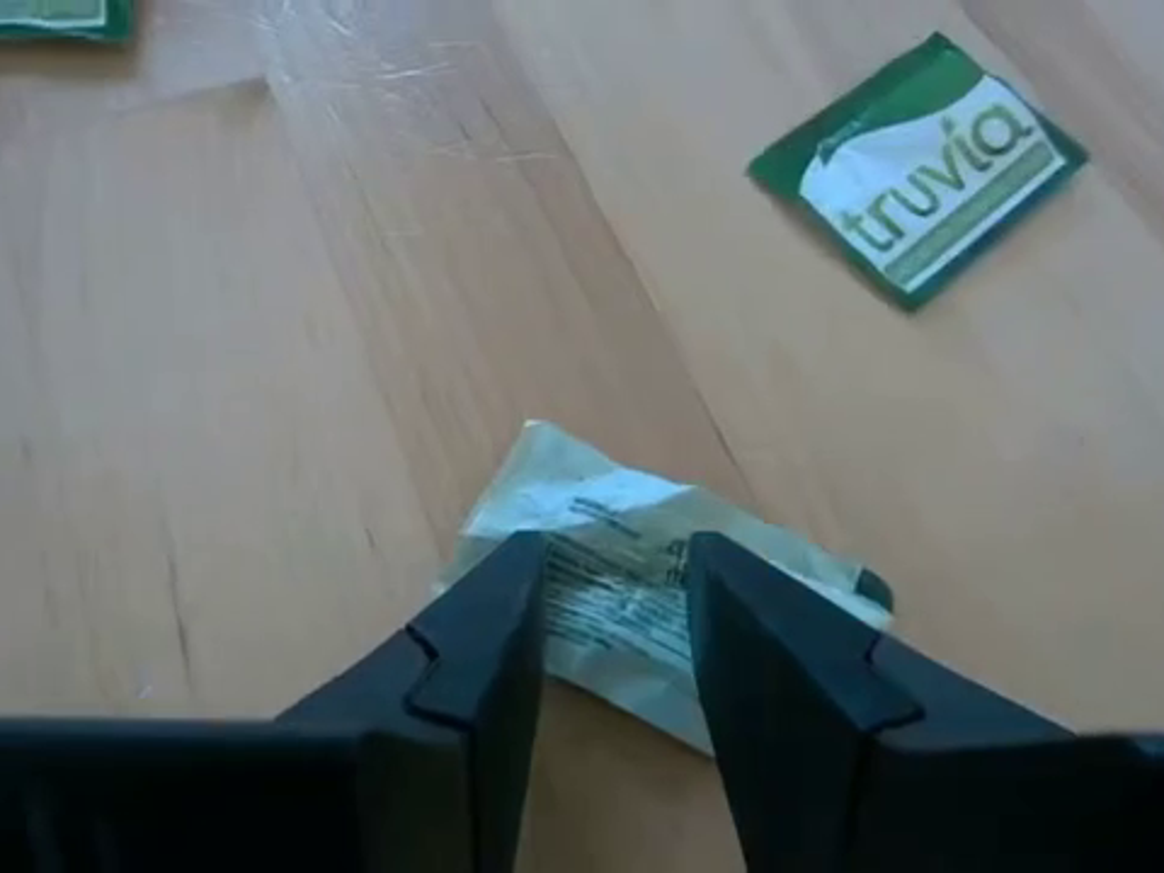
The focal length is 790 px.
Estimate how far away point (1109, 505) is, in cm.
11.9
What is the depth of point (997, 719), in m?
0.061
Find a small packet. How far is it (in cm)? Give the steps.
Pixel: (922, 166)
Edge pixels: (853, 91), (988, 243)
Span in pixels = √((988 − 853)² + (243 − 91)²) = 203 px
True span ≈ 3.9 cm
Depth = focal length × true span / span in pixels = 790 × 3.9 / 203 = 15.2 cm
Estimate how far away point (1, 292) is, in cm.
12.3
